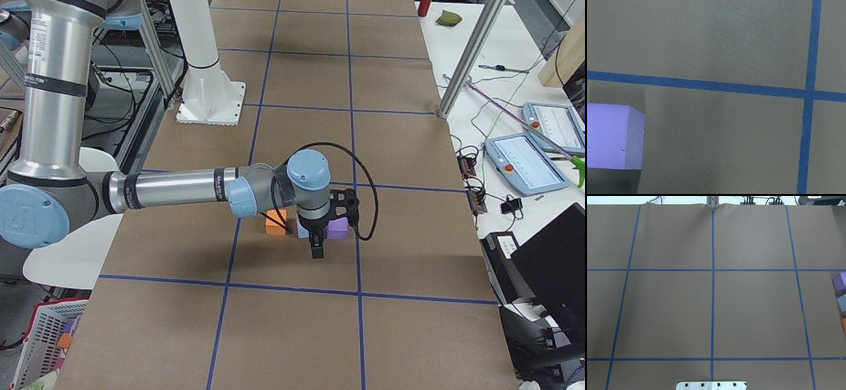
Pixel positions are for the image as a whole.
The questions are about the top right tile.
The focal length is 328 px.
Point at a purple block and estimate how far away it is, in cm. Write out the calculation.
Location: (600, 135)
Edge pixels: (600, 168), (605, 104)
Span in the image = sqrt((605 - 600)**2 + (168 - 104)**2) = 64 px
Physical span ~ 6.1 cm
Depth = focal length * physical span / span in the image = 328 * 6.1 / 64 = 31.3 cm
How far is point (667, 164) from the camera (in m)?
0.363
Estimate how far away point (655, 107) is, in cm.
37.0
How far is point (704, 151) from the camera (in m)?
0.363
